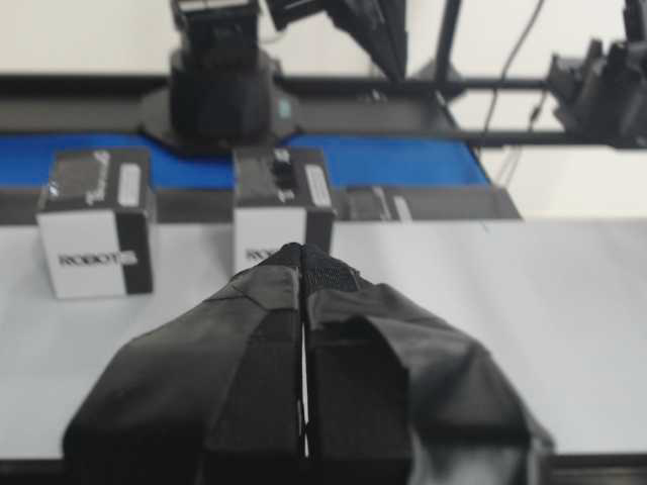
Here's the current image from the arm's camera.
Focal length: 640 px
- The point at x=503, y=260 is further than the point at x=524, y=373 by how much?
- About 0.071 m.
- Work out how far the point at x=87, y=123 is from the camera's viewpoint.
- About 0.801 m.
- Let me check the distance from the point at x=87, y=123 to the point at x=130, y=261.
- About 0.539 m.
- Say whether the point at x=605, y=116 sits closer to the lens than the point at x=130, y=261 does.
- Nope.
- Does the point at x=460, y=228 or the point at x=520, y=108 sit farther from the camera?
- The point at x=520, y=108.
